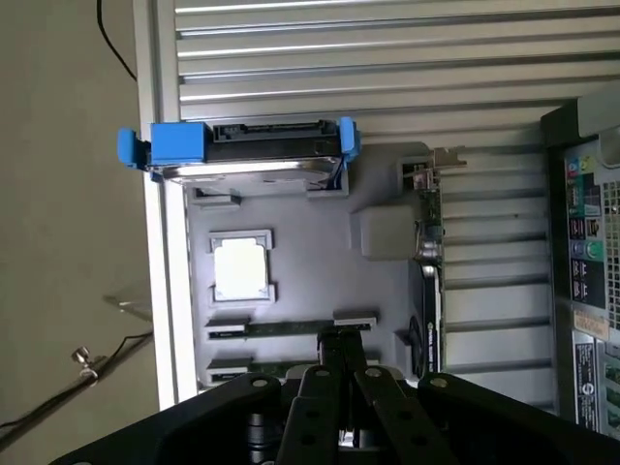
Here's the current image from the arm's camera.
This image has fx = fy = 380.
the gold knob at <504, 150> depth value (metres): gold knob not visible
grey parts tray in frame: yes
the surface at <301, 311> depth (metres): 0.337
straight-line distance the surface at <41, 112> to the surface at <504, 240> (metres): 1.413
